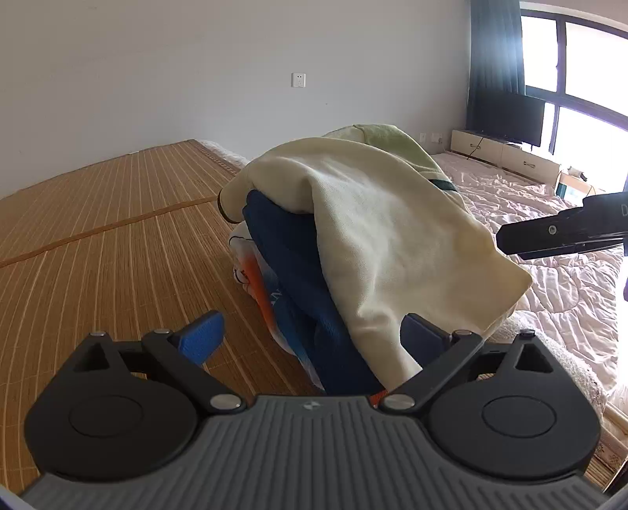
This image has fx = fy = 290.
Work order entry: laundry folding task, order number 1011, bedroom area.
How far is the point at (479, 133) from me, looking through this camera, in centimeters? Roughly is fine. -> 225
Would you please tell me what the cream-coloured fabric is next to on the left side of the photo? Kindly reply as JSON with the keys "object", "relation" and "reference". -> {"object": "cream-coloured fabric", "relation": "next to", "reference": "brown slatted mat"}
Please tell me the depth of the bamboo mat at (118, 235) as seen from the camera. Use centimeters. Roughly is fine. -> 42
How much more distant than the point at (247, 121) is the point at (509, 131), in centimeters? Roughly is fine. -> 67
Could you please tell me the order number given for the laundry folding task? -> The order number for the laundry folding task is 1011.
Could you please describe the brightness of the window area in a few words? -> Very bright and overexposed
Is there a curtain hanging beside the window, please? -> Yes, a curtain hangs beside the window.
